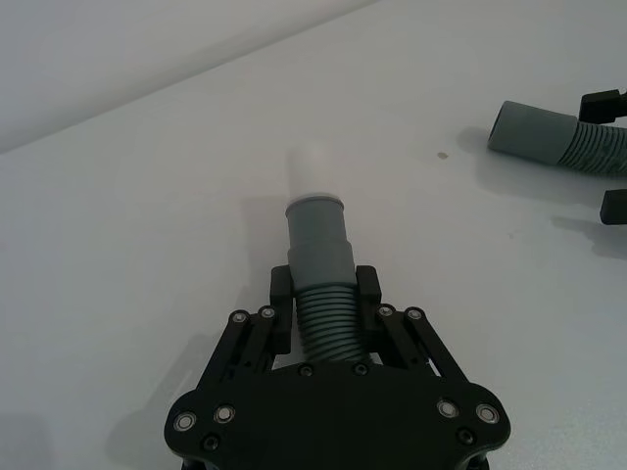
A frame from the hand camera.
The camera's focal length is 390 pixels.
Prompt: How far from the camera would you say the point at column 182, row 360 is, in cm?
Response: Roughly 13.2 cm from the viewpoint.

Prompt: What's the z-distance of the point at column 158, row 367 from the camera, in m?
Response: 0.130 m.

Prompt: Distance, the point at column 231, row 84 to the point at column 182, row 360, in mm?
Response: Just about 164 mm.

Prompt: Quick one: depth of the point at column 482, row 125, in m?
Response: 0.234 m from the camera.

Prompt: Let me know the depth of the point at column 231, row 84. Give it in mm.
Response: About 227 mm.

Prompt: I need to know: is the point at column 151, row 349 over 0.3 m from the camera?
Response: no

